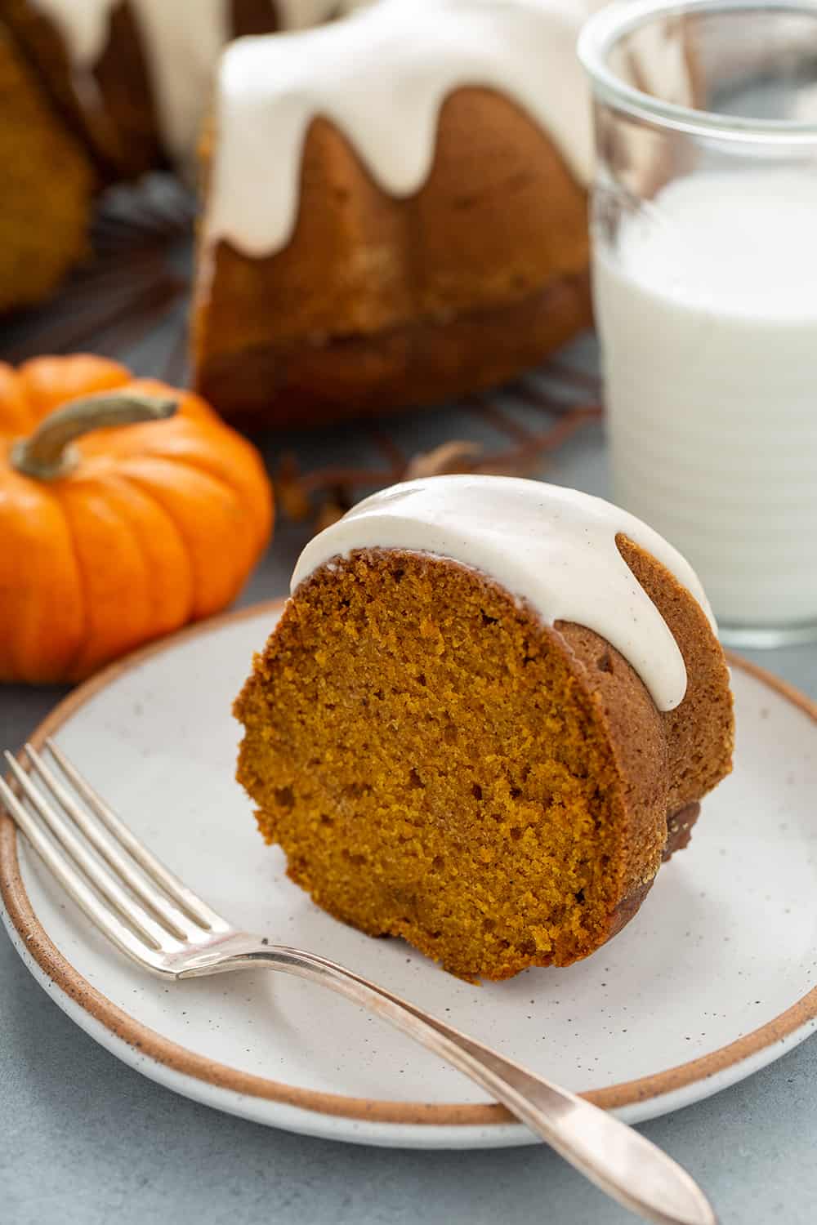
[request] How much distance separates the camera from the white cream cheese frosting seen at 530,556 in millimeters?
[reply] 385mm
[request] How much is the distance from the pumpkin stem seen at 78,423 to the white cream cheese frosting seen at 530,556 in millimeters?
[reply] 149mm
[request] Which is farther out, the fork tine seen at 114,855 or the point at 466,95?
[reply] the point at 466,95
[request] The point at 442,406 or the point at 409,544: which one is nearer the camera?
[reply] the point at 409,544
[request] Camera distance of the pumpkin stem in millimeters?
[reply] 498mm
